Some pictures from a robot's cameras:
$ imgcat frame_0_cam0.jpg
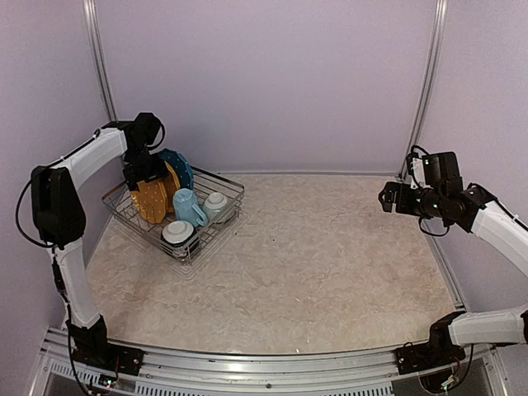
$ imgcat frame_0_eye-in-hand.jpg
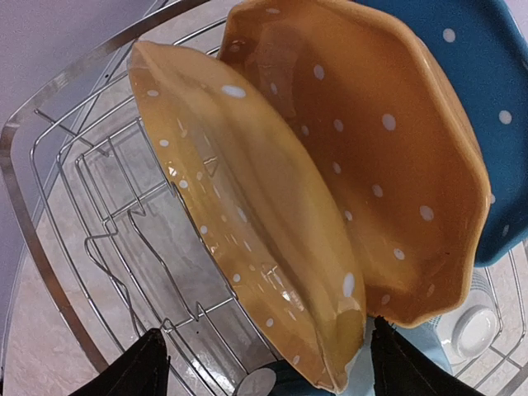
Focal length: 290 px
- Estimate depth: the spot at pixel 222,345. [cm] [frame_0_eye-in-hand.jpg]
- 25 cm
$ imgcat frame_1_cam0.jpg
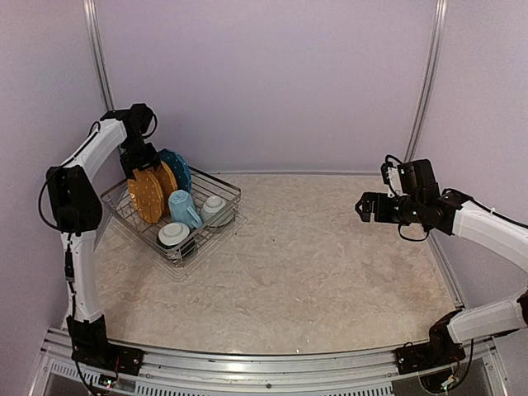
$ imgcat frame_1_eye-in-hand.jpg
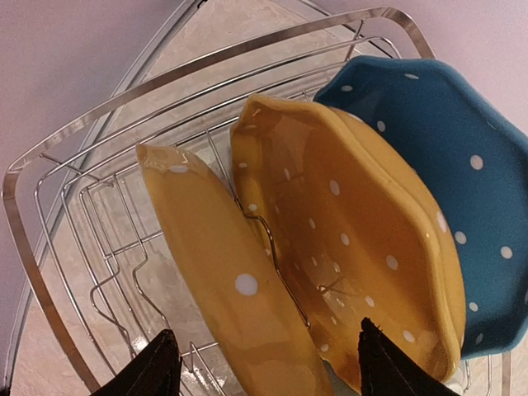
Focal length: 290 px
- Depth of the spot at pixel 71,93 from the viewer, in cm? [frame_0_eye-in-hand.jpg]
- 25 cm
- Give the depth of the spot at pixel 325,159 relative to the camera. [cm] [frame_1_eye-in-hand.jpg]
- 11 cm
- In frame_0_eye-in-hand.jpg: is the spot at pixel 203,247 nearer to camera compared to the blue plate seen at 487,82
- no
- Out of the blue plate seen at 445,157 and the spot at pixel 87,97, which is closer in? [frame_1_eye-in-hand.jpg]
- the blue plate seen at 445,157
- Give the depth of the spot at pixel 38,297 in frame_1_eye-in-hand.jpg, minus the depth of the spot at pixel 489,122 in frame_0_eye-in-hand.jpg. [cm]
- 4 cm
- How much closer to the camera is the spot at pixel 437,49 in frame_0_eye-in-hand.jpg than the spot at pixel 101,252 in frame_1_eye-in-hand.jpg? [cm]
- 14 cm
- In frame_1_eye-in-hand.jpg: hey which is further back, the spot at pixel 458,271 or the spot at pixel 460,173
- the spot at pixel 460,173
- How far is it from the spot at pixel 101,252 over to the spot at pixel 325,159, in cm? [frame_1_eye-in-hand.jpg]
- 24 cm
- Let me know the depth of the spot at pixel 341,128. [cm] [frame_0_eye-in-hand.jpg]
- 13 cm
